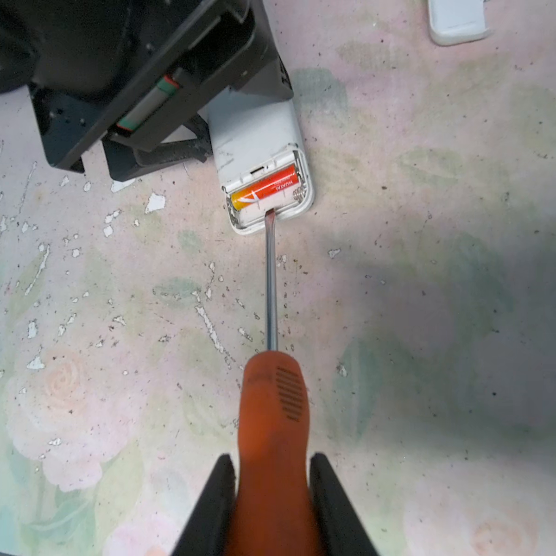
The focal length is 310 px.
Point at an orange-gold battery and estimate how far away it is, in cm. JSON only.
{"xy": [281, 180], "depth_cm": 18.1}
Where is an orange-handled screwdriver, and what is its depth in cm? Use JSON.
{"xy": [271, 520], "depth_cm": 6.7}
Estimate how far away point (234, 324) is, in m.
0.194
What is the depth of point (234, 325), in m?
0.194
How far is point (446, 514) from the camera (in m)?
0.153
